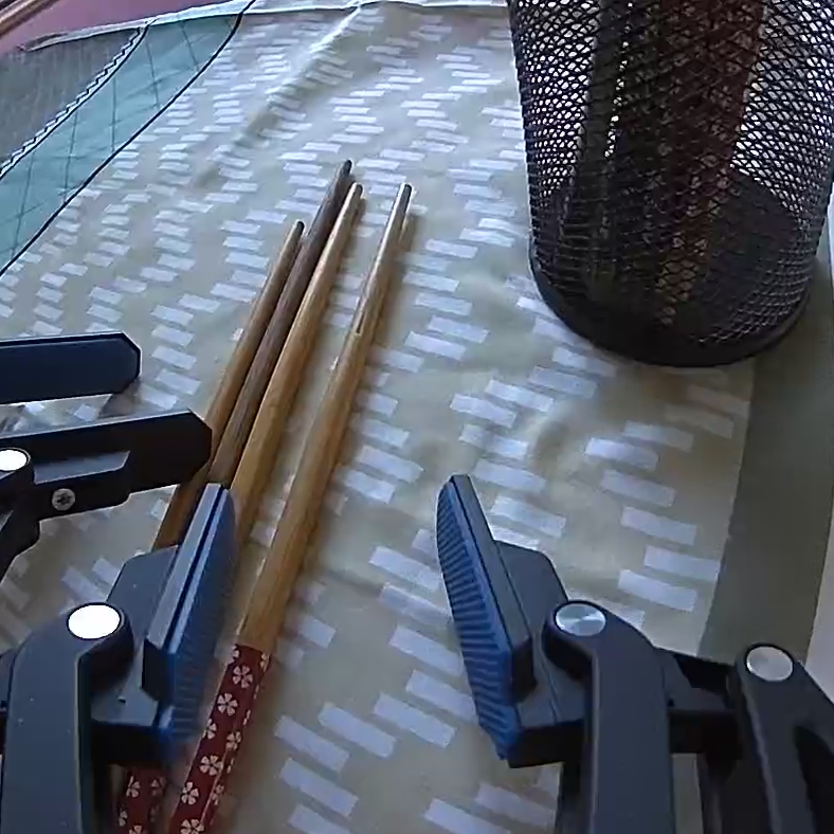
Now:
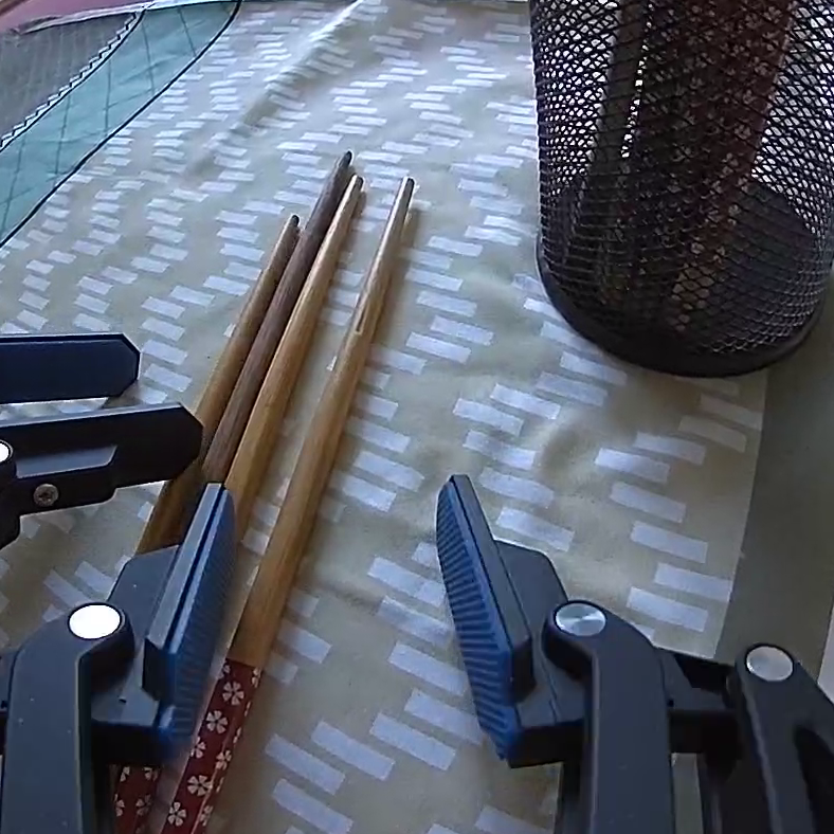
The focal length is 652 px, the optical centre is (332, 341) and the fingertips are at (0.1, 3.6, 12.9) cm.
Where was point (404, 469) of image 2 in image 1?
[403, 462]
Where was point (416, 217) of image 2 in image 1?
[413, 222]
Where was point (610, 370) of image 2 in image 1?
[600, 363]
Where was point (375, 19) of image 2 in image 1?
[372, 29]
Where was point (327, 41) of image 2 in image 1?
[326, 52]
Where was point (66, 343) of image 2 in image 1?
[70, 344]
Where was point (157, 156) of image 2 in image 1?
[162, 169]
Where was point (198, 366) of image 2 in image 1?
[207, 370]
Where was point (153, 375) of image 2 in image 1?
[165, 379]
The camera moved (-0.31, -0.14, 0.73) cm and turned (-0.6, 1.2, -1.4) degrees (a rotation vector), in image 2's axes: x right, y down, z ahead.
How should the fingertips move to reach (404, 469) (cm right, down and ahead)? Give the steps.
Same point in image 1: (403, 462)
Lens distortion: small
Without the rotation = (403, 462) rotated by (0.6, -1.2, 1.4) degrees = (386, 456)
Parallax in x = 386 - 404 = -18 px
Pixels from centre = 386 - 332 = 54 px
Depth = (focal length * move right - pixels from centre * move ahead) / parallax = (652 * (-0.31) - 54 * 0.73) / (-18) = (-202.12 - 39.42) / (-18) = -241.54 / (-18) = 13.4 cm
Right of the camera = (x - centre x) * depth / focal length = (404 - 332) * 13.4 / 652 = 1.5 cm
Down from the camera = (y - centre y) * depth / focal length = (469 - 341) * 13.4 / 652 = 2.6 cm
From the fingertips = (right, down, depth) - fingertips = (1.5, 2.6, 13.4) - (0.1, 3.6, 12.9) = (1.4, -1.0, 0.5) cm
Between the fingers? maybe
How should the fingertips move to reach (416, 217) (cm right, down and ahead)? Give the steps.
Same point in image 1: (413, 222)
Lens distortion: small
Without the rotation = (413, 222) rotated by (0.6, -1.2, 1.4) degrees = (402, 217)
Parallax in x = 402 - 416 = -14 px
Pixels from centre = 402 - 332 = 70 px
Depth = (focal length * move right - pixels from centre * move ahead) / parallax = (652 * (-0.31) - 70 * 0.73) / (-14) = (-202.12 - 51.1) / (-14) = -253.22 / (-14) = 18.1 cm
Right of the camera = (x - centre x) * depth / focal length = (416 - 332) * 18.1 / 652 = 2.3 cm
Down from the camera = (y - centre y) * depth / focal length = (217 - 341) * 18.1 / 652 = -3.4 cm
From the fingertips = (right, down, depth) - fingertips = (2.3, -3.4, 18.1) - (0.1, 3.6, 12.9) = (2.2, -7.0, 5.2) cm
Between the fingers? no
